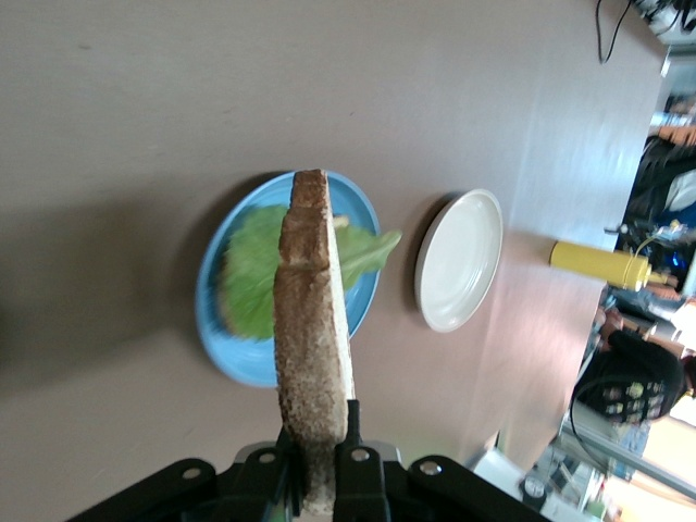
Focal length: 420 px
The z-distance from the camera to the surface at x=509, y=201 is 691 millimetres.
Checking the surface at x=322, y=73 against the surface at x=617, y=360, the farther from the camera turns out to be the surface at x=617, y=360.
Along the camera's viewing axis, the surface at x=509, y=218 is 708 millimetres out.
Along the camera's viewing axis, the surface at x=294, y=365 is 119 millimetres out.
